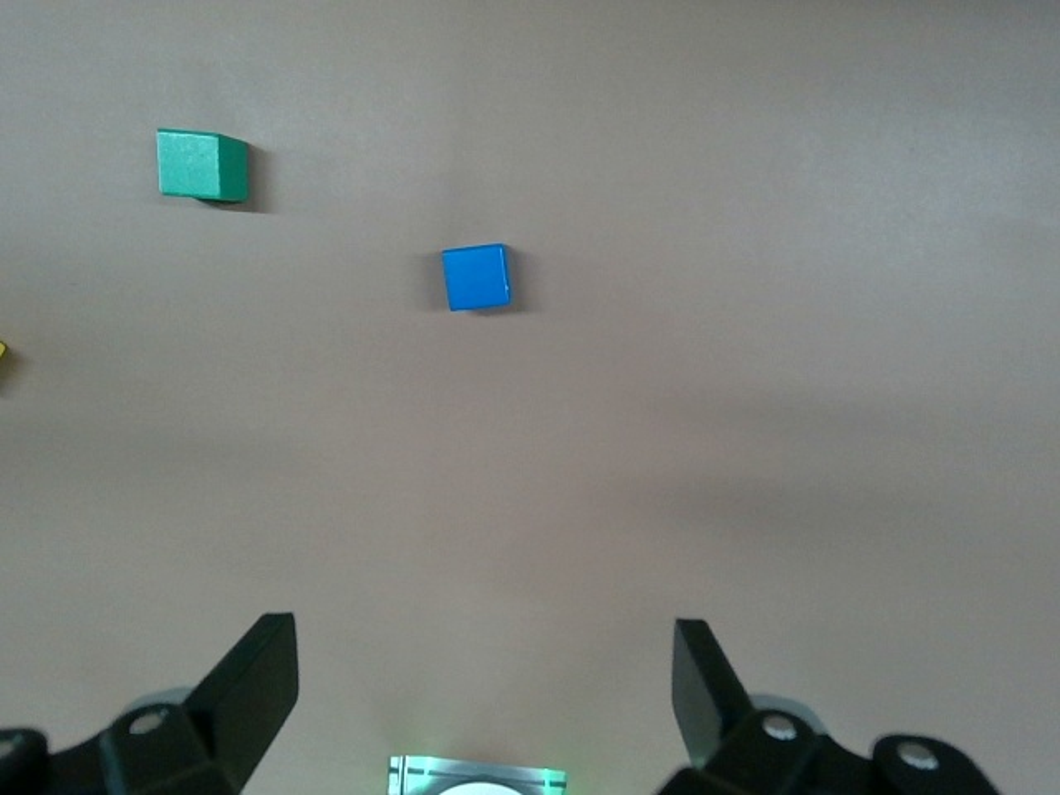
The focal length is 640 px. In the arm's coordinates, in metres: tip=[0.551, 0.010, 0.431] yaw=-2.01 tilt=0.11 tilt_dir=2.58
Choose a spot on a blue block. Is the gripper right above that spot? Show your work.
Blue block: pixel (477, 277)
Where the gripper would land: (523, 359)
Error right in the image ≈ -0.036 m
Error up in the image ≈ 0.076 m
Image right, in the arm's axes = (cos(yaw), sin(yaw)) = (cos(-2.01), sin(-2.01)) = (-0.425, -0.905)
Image up, in the arm's axes = (-sin(yaw), cos(yaw)) = (0.905, -0.425)
Move = error right × image right + error up × image up = -0.036 × (-0.425, -0.905) + 0.076 × (0.905, -0.425) = (0.084, 0.000) m
Target = tip + move = (0.551, 0.010) + (0.084, 0.000) = (0.635, 0.010) m
Length of the move = √(0.084² + 0.000²) = 0.084 m
Lined up (within 0.02 m)? 0.084 ≥ 0.02, so no
